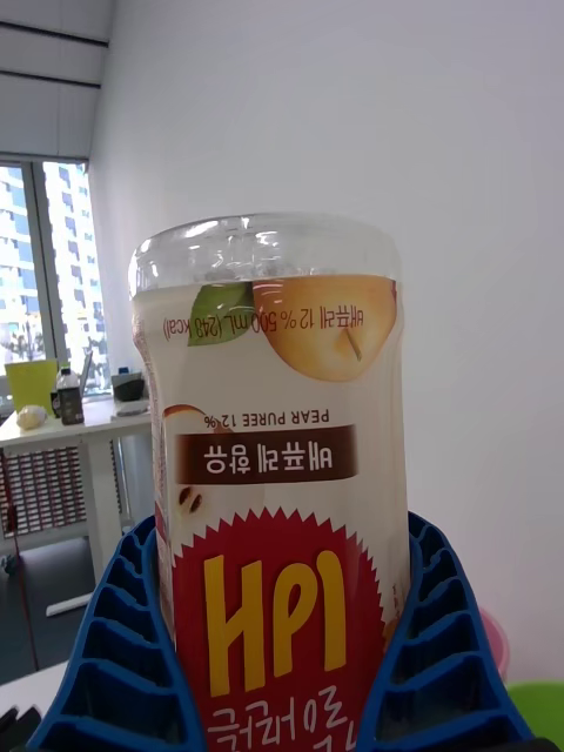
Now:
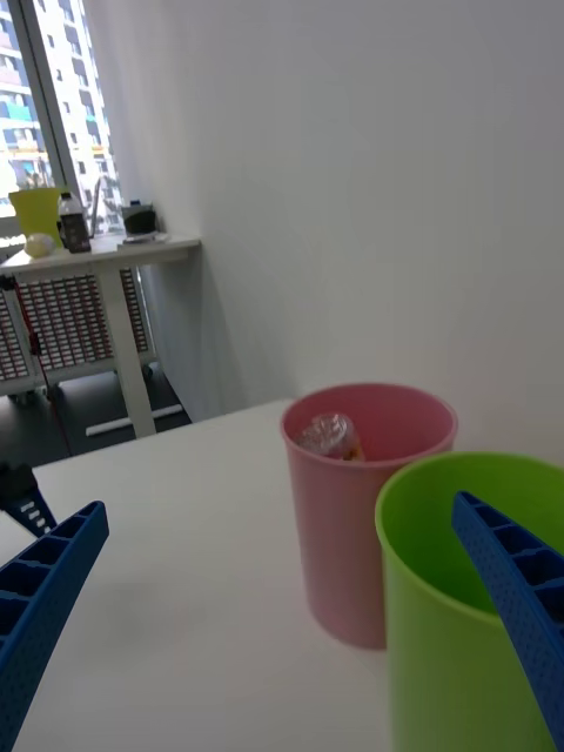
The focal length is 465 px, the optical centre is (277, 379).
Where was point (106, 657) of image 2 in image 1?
out of view
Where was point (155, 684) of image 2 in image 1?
out of view
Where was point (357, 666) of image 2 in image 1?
out of view
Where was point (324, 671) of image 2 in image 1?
out of view
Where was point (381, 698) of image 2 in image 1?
out of view
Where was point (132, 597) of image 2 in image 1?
out of view
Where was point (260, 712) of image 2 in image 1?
out of view
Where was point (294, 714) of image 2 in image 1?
out of view
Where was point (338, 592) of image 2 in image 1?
out of view
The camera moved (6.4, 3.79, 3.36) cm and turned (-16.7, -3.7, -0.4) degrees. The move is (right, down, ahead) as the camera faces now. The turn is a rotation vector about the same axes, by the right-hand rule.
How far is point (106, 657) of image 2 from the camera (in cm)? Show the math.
In image 1: out of view, so can't triangulate
Depth ≈ 49.7 cm
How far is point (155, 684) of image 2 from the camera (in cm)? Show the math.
In image 1: out of view, so can't triangulate
Depth ≈ 46.2 cm
